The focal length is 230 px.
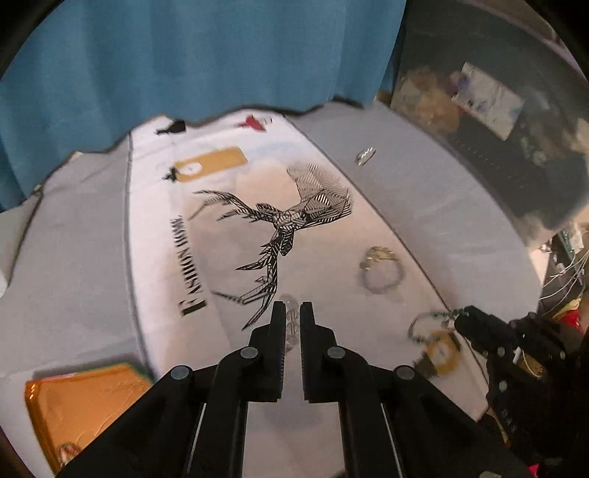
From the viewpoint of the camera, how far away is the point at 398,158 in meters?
0.377

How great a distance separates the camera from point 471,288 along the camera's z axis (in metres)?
0.241

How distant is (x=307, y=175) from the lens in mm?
316

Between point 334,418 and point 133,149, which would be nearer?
point 334,418

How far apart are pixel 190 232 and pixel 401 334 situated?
0.259 metres

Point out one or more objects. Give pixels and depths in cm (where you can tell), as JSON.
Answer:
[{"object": "green bracelet", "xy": [427, 327]}, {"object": "orange tray", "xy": [84, 401]}, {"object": "clear bead bracelet", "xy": [292, 324]}, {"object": "white printed cloth", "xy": [228, 279], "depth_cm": 22.0}]

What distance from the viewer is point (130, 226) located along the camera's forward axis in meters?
0.240

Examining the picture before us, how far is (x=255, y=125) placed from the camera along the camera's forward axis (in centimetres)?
38.3

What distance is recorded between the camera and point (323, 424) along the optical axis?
6.06 inches

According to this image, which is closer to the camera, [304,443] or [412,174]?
[304,443]

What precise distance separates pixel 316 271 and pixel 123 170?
14.29 inches

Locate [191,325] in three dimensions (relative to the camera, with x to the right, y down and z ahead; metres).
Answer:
(-0.095, 0.072, 0.191)

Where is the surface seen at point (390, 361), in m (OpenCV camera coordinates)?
(0.096, 0.111, 0.189)

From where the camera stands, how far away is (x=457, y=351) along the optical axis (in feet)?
0.637

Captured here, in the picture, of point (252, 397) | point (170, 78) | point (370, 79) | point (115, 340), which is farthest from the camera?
point (370, 79)

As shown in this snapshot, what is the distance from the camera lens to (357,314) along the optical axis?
214 mm

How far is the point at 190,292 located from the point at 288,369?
0.393 feet

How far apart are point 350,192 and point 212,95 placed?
0.296 metres
